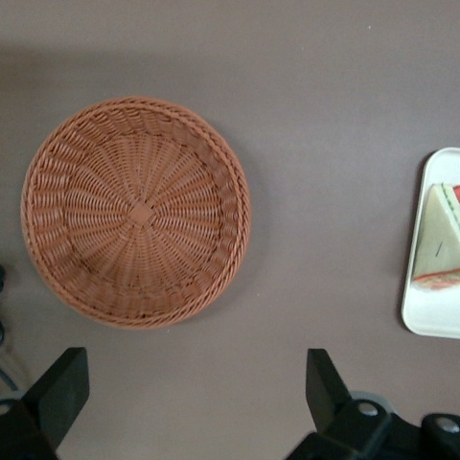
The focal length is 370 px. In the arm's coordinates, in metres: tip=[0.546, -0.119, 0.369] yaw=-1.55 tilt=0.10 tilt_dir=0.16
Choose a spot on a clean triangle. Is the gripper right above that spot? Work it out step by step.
Clean triangle: pixel (451, 241)
Where the gripper would land: (220, 257)
Error right in the picture ≈ 0.287 m
Error up in the picture ≈ 0.021 m
Picture right, in the arm's axes = (cos(yaw), sin(yaw)) = (cos(-1.55), sin(-1.55)) = (0.021, -1.000)
Picture up, in the arm's axes = (-sin(yaw), cos(yaw)) = (1.000, 0.021)
Move = error right · picture right + error up · picture up = 0.287 · (0.021, -1.000) + 0.021 · (1.000, 0.021) = (0.027, -0.287) m
Target = tip + move = (0.546, -0.119) + (0.027, -0.287) = (0.573, -0.406) m
Distance to move = √(0.027² + (-0.287)²) = 0.288 m
Lined up (within 0.02 m)? 0.288 ≥ 0.02, so no
